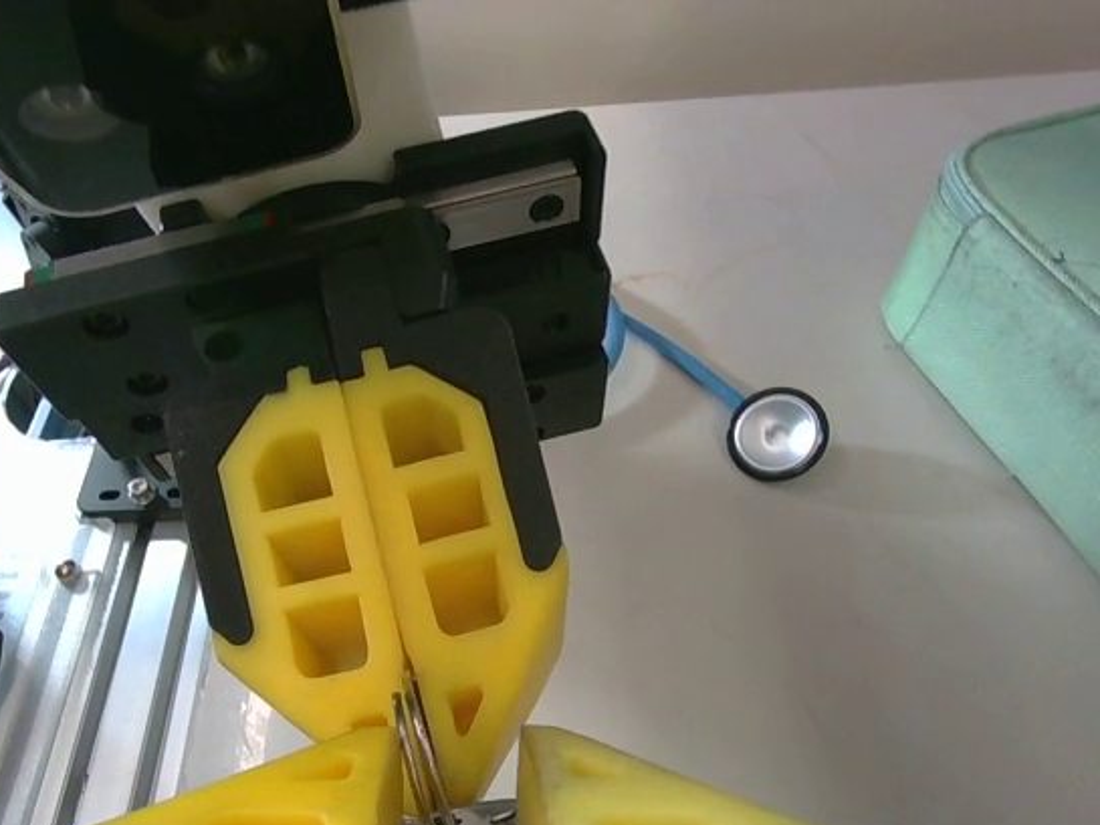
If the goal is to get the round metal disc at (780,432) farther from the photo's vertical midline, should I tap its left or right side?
Left
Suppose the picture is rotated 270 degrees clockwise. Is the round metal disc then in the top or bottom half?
Top
